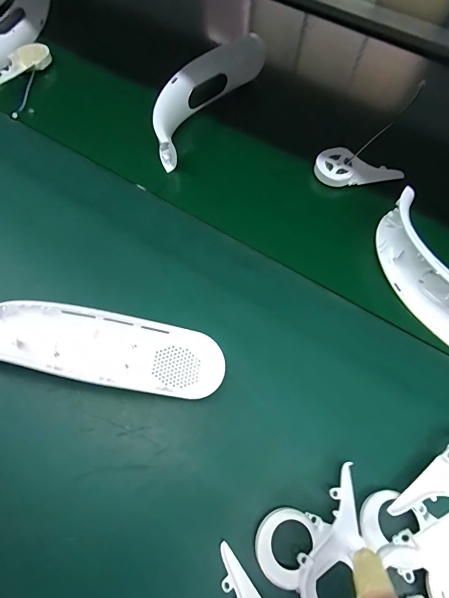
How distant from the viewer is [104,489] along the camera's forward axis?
254 mm

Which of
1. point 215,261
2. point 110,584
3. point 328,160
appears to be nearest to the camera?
point 110,584

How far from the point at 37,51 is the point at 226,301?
41.3 cm

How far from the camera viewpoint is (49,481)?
254 mm

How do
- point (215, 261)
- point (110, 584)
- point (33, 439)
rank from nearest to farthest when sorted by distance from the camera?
point (110, 584)
point (33, 439)
point (215, 261)

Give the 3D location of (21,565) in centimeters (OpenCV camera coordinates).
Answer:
(-14.0, 18.4, 24.1)

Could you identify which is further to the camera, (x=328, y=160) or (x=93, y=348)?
(x=328, y=160)

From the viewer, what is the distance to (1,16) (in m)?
0.465

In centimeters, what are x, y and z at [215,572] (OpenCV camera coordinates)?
(-0.6, 18.2, 23.2)

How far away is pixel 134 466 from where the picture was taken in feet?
0.845

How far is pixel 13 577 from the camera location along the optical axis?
24.0cm

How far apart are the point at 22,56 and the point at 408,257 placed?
0.512 meters

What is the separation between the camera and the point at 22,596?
0.238 m

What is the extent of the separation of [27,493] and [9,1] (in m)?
0.603

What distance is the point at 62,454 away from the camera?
0.261m

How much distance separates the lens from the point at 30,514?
0.249 meters

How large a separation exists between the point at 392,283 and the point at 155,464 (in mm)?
260

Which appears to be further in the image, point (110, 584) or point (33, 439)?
point (33, 439)

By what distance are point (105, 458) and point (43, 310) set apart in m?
0.119

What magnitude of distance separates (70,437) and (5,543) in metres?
0.077

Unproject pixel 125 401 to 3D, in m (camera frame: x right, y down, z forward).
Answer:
(-0.078, 0.081, 0.276)

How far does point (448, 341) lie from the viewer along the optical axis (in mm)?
307

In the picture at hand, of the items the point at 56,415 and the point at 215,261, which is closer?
the point at 56,415
